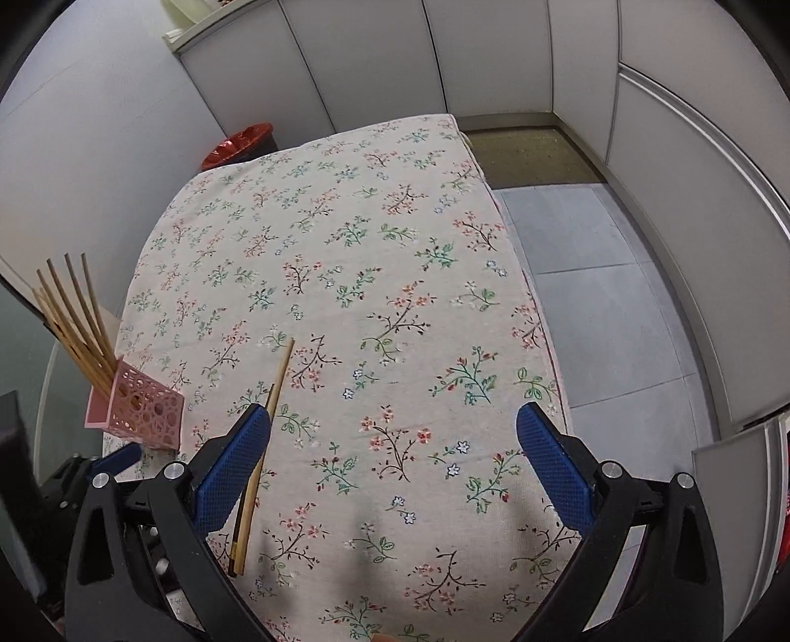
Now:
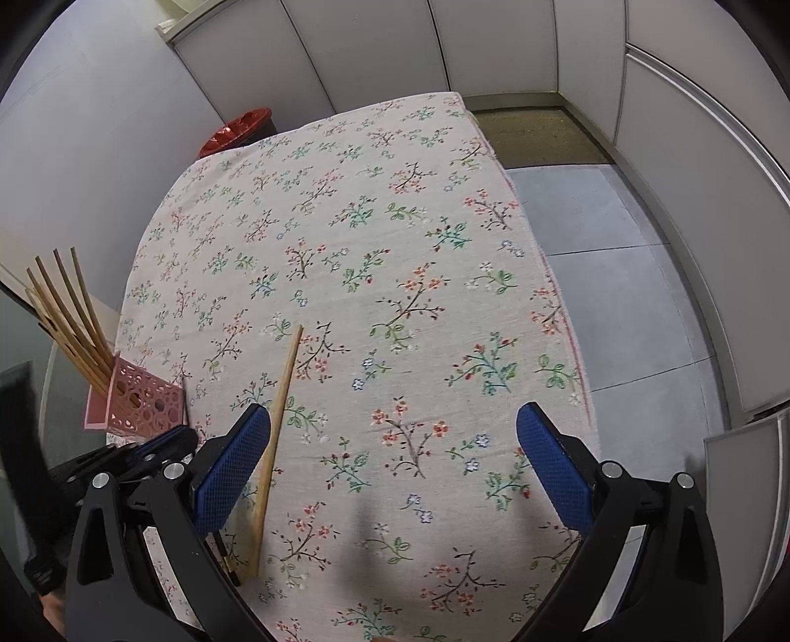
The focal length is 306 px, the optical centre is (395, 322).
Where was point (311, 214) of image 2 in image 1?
[309, 232]
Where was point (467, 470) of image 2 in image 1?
[449, 475]
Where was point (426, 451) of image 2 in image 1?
[410, 456]
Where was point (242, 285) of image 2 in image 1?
[241, 297]
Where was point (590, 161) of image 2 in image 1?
[582, 180]
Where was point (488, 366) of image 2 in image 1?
[470, 378]
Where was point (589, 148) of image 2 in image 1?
[582, 168]
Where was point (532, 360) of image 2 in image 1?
[511, 372]
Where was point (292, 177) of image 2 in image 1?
[291, 195]
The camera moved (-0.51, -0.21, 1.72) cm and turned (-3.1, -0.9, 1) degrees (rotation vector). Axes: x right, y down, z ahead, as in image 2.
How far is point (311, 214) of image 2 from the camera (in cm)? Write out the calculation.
Match in image 1: (309, 232)
Lens distortion: too large to triangulate
Depth by eye ~ 33.5 cm
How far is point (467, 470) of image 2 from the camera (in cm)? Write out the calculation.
Match in image 1: (449, 475)
Lens distortion: too large to triangulate
Depth by eye ~ 17.9 cm
